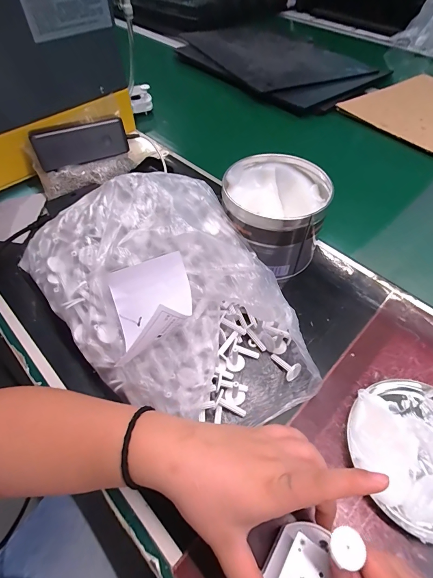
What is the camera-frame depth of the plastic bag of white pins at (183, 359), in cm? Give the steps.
Edge pixels: (93, 190), (261, 424)
True size across the view ≈ 28.9 cm
Apparent size = √((261 - 93)² + (424 - 190)²) = 288 px
Focal length ≈ 320 px
Depth = focal length · true size / apparent size = 320 · 28.9 / 288 = 32.1 cm
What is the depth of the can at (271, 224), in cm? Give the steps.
Edge pixels: (278, 153), (278, 280)
True size across the view ≈ 16.3 cm
Apparent size = 280 - 153 = 127 px
Depth = focal length · true size / apparent size = 320 · 16.3 / 127 = 41.1 cm
